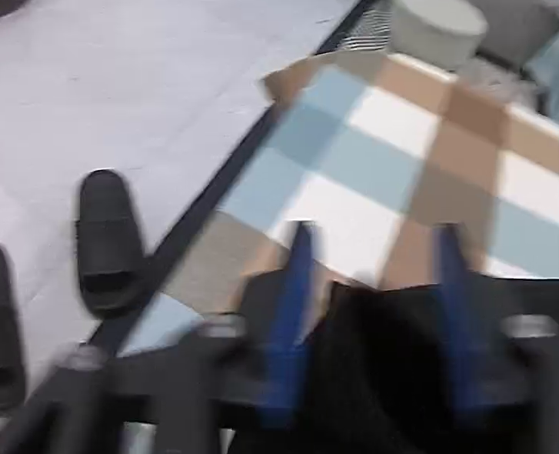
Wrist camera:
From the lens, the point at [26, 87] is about 108 centimeters away.
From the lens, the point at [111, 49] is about 124 centimeters away.
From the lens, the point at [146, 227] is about 94 centimeters away.
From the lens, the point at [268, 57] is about 138 centimeters away.
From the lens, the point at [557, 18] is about 133 centimeters away.
